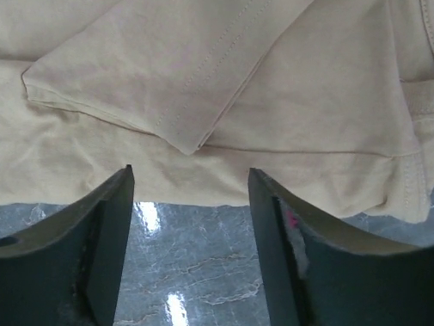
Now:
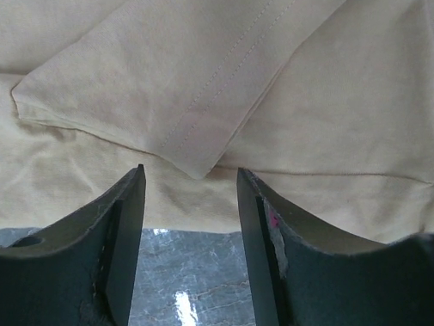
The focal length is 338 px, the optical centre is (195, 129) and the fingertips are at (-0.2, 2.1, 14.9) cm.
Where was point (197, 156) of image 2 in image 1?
[187, 134]
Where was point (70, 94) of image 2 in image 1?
[76, 78]
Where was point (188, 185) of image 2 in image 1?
[180, 161]
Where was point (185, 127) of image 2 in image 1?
[177, 108]
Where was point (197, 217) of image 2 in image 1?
[187, 191]
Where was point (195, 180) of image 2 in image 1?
[186, 155]
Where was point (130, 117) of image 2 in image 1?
[129, 99]
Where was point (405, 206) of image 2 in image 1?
[370, 179]
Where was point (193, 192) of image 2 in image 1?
[184, 167]
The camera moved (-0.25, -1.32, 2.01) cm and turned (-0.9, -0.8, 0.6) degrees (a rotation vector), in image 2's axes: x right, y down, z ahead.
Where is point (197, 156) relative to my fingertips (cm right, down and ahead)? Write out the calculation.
Same point in image 1: (187, 134)
Lens distortion: small
Corrected for the turn = (187, 134) rotated by (0.9, 0.8, -0.6) degrees = (192, 129)
Disparity in y = 129 - 156 = -27 px
Pixels from centre = 129 - 129 = 0 px
Depth = (focal length * move down - pixels from centre * move ahead) / disparity = (338 * (-1.32) - 0 * 2.01) / (-27) = (-446.16 - 0) / (-27) = -446.16 / (-27) = 16.5 cm
Right of the camera = (x - centre x) * depth / focal length = (197 - 195) * 16.5 / 338 = 0.1 cm
Down from the camera = (y - centre y) * depth / focal length = (156 - 129) * 16.5 / 338 = 1.3 cm
Offset = (right, down, depth) - fingertips = (0.1, 1.3, 16.5) - (-0.2, 2.1, 14.9) = (0.3, -0.8, 1.6) cm
Between the fingers? no
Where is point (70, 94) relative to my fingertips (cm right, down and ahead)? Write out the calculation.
Same point in image 1: (76, 78)
Lens distortion: small
Corrected for the turn = (76, 78) rotated by (0.9, 0.8, -0.6) degrees = (80, 74)
Disparity in y = 74 - 94 = -20 px
Pixels from centre = 74 - 129 = -55 px
Depth = (focal length * move down - pixels from centre * move ahead) / disparity = (338 * (-1.32) - (-55) * 2.01) / (-20) = (-446.16 - (-110.55)) / (-20) = -335.61 / (-20) = 16.8 cm
Right of the camera = (x - centre x) * depth / focal length = (70 - 195) * 16.8 / 338 = -6.2 cm
Down from the camera = (y - centre y) * depth / focal length = (94 - 129) * 16.8 / 338 = -1.7 cm
Offset = (right, down, depth) - fingertips = (-6.2, -1.7, 16.8) - (-0.2, 2.1, 14.9) = (-6.0, -3.8, 1.9) cm
Between the fingers? no
